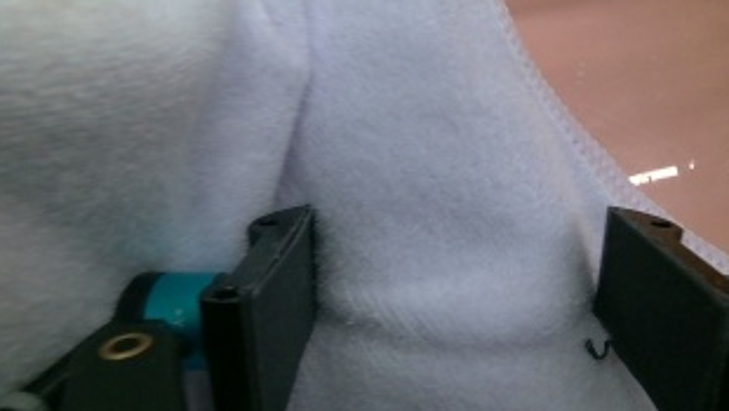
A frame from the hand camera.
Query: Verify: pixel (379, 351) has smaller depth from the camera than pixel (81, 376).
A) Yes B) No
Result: B
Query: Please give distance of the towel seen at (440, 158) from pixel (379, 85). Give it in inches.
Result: 0.8in.
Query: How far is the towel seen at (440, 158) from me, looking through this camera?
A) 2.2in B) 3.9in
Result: B
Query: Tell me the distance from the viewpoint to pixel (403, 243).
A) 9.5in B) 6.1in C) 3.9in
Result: C
